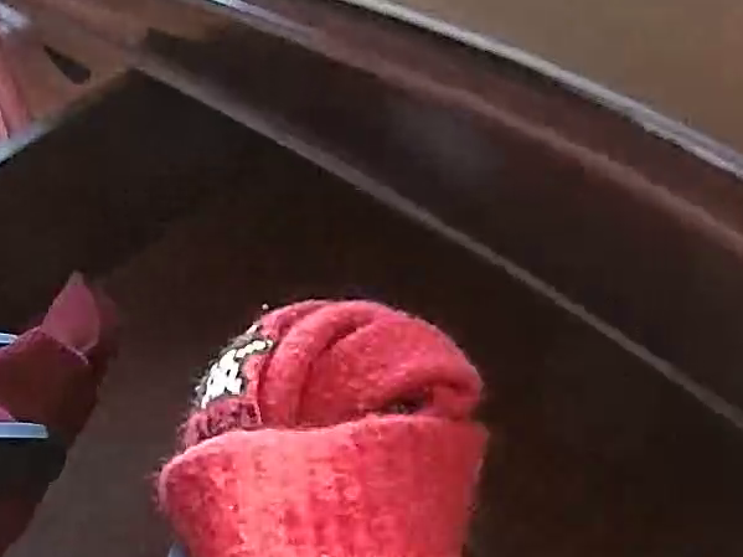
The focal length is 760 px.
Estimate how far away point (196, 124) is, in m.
0.303
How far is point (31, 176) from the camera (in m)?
0.270
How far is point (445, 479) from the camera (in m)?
0.091
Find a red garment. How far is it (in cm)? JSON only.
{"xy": [316, 488], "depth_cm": 8.9}
